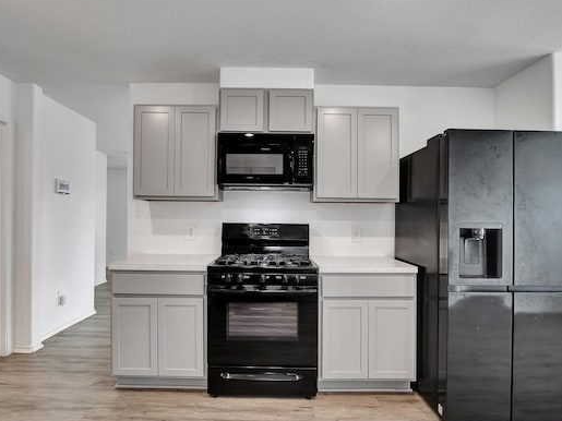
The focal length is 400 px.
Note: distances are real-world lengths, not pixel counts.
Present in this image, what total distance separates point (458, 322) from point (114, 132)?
494 centimetres

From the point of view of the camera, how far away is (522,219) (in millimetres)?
2488

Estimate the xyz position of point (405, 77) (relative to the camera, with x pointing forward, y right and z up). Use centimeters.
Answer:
(346, 107, 114)

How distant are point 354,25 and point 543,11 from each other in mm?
1091

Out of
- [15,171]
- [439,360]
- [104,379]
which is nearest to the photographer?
[439,360]

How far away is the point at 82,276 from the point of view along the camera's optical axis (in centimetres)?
472

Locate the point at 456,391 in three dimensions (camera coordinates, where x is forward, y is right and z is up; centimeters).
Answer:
(247, 109, -112)

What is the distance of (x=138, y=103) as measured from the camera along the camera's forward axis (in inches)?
141

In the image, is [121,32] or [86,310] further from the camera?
[86,310]

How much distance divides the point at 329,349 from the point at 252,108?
1923 mm

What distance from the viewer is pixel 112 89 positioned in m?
3.74

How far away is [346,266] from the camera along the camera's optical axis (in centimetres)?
284

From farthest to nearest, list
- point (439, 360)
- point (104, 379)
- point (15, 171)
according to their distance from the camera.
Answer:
point (15, 171) → point (104, 379) → point (439, 360)

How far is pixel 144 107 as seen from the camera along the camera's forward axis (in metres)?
3.21

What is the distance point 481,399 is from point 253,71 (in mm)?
2842

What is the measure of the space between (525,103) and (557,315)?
68.4 inches

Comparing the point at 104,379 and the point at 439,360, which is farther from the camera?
the point at 104,379

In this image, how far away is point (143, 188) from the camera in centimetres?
321

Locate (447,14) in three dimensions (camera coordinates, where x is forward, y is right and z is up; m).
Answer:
(2.41, 1.00, 1.17)

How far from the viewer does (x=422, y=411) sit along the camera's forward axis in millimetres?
2654

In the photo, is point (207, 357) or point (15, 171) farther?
point (15, 171)

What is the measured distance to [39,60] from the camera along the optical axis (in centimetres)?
309

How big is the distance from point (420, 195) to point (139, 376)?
8.02 feet
